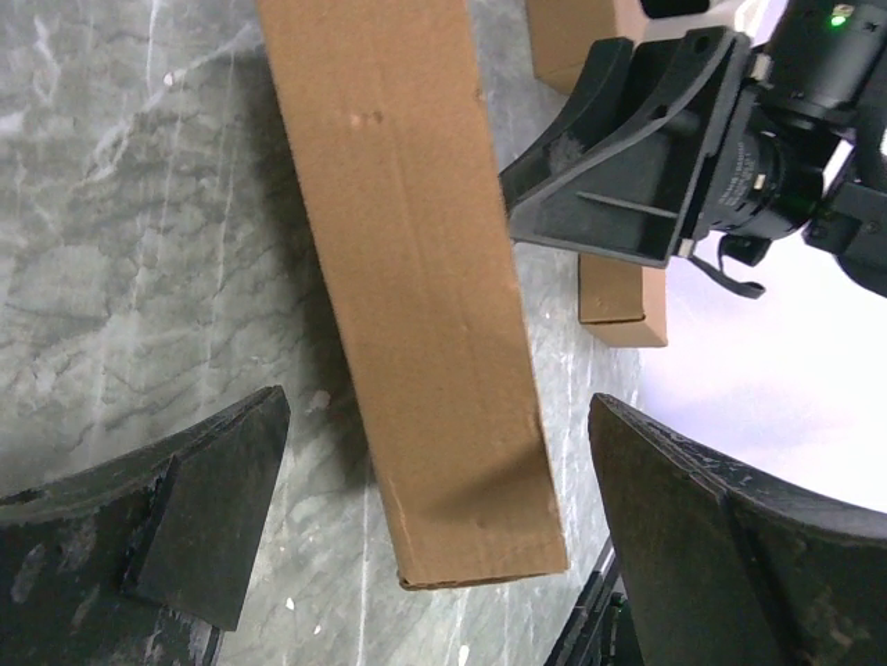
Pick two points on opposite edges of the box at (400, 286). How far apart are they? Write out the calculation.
True span ≈ 5.1 cm
Edges: (332, 299), (515, 266)
Span in pixels = √((515 − 332)² + (299 − 266)²) = 186 px
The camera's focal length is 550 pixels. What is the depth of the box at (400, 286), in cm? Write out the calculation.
Distance = focal length × true span / span in pixels = 550 × 5.1 / 186 = 15.1 cm
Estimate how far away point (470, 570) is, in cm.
15.9
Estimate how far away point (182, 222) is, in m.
0.154
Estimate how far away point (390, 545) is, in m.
0.223
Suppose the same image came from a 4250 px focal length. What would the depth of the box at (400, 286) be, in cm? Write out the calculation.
Distance = focal length × true span / span in pixels = 4250 × 5.1 / 186 = 116.5 cm
